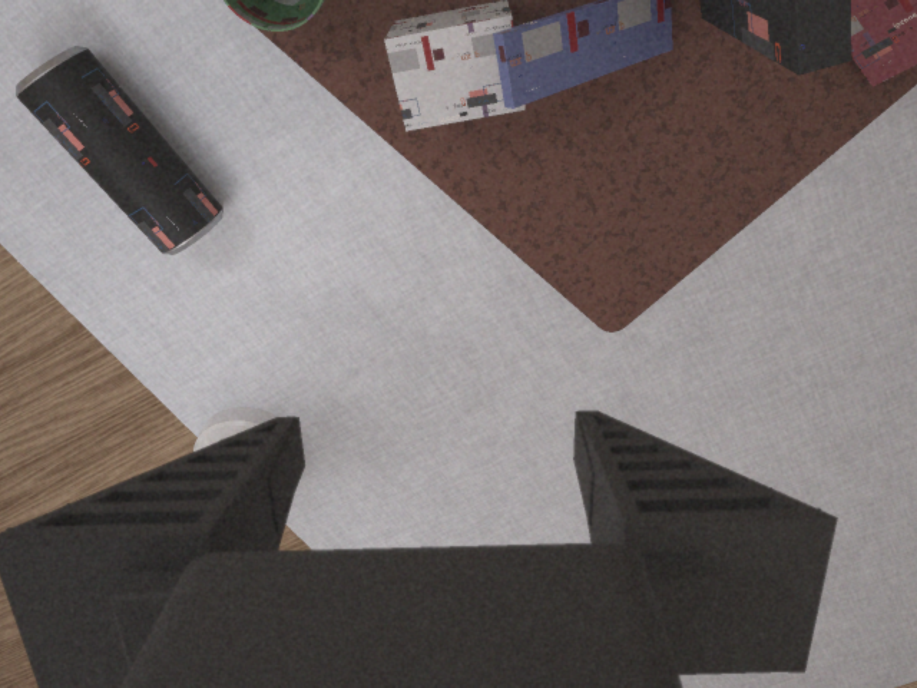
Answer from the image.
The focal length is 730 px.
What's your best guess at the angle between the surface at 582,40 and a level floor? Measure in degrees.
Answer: roughly 34 deg
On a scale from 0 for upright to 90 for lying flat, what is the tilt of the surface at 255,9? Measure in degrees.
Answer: roughly 7 deg
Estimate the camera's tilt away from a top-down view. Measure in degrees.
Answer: roughly 32 deg
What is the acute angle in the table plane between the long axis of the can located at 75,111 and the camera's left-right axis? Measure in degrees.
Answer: roughly 58 deg
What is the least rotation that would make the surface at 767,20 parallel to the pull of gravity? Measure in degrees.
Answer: roughly 0 deg
